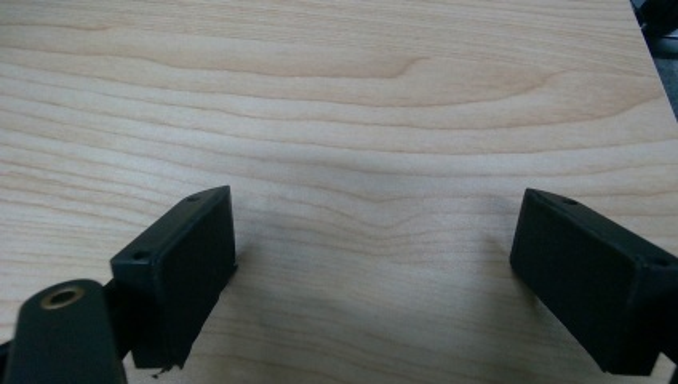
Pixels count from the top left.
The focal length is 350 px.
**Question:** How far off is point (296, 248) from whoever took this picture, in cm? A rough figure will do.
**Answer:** The z-distance from the camera to point (296, 248) is 10 cm.

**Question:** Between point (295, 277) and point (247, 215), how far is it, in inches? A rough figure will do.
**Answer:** The actual distance between point (247, 215) and point (295, 277) is close to 1 in.

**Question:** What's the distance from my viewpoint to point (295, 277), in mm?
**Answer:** From the lens, point (295, 277) is about 101 mm away.

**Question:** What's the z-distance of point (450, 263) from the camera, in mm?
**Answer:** The range from the camera to point (450, 263) is 102 mm.

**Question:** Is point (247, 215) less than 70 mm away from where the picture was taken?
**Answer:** No.

